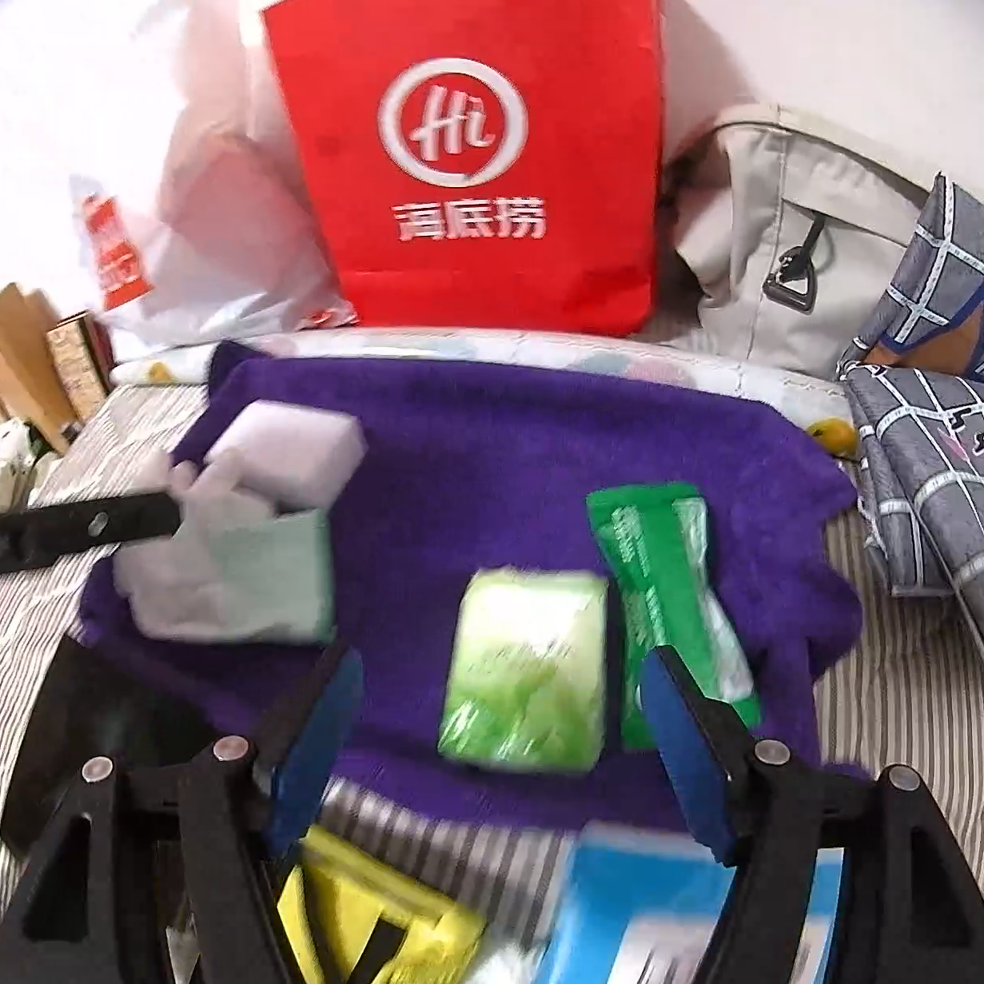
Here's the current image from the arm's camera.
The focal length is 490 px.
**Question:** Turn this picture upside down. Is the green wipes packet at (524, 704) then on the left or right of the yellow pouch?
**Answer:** Left.

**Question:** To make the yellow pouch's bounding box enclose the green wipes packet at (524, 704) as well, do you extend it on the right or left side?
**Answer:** Right.

